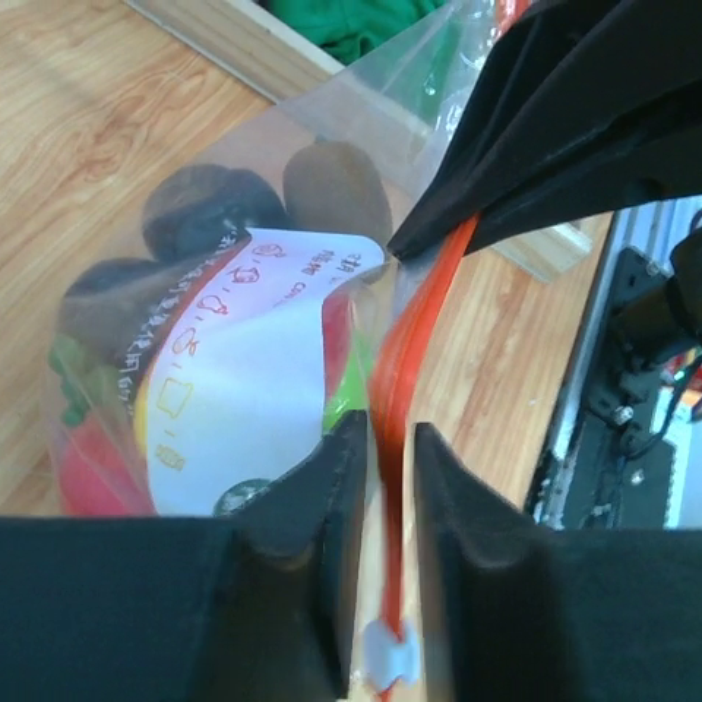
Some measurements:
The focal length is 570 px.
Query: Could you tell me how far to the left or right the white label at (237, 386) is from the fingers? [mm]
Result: 41 millimetres left to line up with the white label at (237, 386).
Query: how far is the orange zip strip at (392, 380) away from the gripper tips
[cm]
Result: Around 2.1 centimetres to the orange zip strip at (392, 380).
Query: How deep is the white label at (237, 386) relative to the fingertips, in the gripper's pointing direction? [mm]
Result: It's 11 millimetres.
